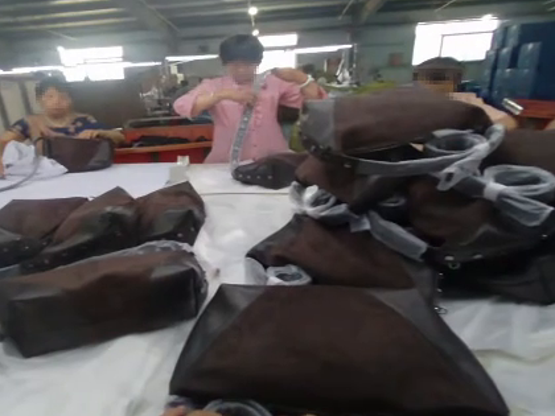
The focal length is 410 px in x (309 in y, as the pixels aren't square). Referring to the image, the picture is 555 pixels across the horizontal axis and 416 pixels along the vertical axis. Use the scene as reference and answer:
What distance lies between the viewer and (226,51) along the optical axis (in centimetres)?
157.4

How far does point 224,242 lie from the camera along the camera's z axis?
91.4 centimetres

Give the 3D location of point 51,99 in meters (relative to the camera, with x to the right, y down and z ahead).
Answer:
(-1.100, -0.694, 1.798)

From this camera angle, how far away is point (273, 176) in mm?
1373

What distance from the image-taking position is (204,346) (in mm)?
527

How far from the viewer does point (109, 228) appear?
788 millimetres

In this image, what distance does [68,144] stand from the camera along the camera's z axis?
1.690 meters

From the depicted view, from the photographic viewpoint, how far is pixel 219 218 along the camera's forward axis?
1062 mm

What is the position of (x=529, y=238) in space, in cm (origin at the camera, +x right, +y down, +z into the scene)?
(37.1, 5.8, 71.3)

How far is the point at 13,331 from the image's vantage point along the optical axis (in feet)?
1.775

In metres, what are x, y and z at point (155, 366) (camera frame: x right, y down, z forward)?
(-0.172, 0.287, 0.566)

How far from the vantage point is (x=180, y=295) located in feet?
2.074
